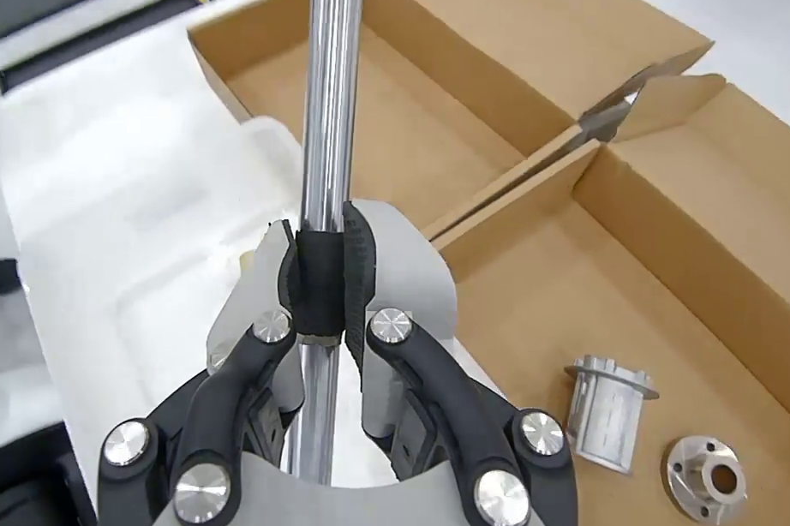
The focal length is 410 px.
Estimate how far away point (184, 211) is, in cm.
37.8
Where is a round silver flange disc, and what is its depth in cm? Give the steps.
Location: (704, 474)
Opposite edges: (690, 436), (719, 524)
Size in pixels = √((719 − 690)² + (524 − 436)²) = 93 px
Physical size ≈ 5.6 cm
Distance from the camera = focal length × physical size / size in pixels = 410 × 5.6 / 93 = 24.7 cm
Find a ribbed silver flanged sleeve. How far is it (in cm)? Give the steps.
Location: (609, 410)
Opposite edges: (583, 458), (619, 366)
Size in pixels = √((619 − 583)² + (458 − 366)²) = 99 px
Physical size ≈ 6.3 cm
Distance from the camera = focal length × physical size / size in pixels = 410 × 6.3 / 99 = 26.1 cm
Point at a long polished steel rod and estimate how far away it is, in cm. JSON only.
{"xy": [334, 32], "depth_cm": 12.1}
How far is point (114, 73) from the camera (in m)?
0.47
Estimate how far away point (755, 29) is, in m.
1.55
